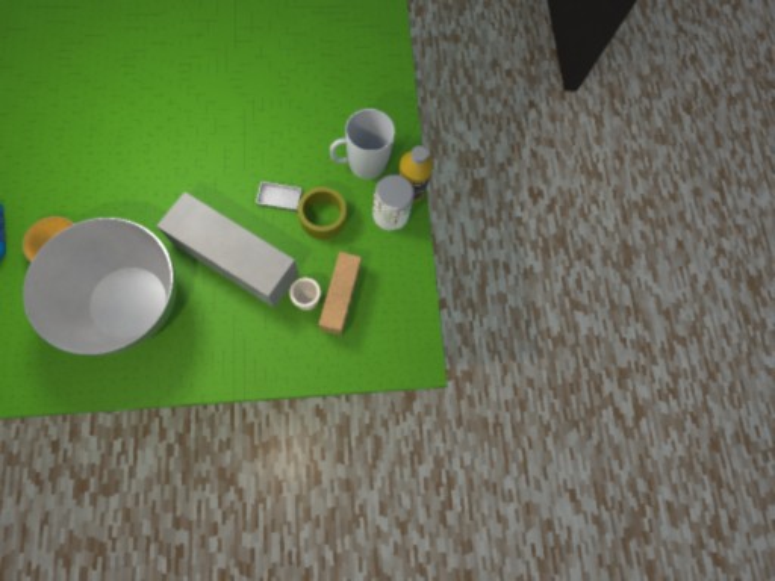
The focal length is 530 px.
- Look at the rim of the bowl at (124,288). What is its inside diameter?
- about 23.5 centimetres
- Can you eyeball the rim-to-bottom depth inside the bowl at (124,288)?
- about 12.4 centimetres
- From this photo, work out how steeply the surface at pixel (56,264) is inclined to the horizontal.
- about 74°
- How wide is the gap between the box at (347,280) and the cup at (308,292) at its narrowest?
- about 1.3 centimetres
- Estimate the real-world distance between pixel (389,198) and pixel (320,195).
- about 16.3 centimetres
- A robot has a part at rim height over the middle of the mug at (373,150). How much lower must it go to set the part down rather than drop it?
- about 12.1 centimetres
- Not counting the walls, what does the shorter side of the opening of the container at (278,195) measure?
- about 4.5 centimetres
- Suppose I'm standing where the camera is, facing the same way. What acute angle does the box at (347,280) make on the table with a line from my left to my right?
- about 76°
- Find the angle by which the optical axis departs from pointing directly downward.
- about 16°
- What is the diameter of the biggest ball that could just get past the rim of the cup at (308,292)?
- about 4.6 centimetres
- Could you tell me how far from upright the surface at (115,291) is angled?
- about 90°
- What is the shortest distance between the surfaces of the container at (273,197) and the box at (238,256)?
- about 7.5 centimetres
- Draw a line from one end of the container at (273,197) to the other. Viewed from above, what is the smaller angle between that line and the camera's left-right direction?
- about 8°
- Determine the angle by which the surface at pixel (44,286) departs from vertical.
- about 15°
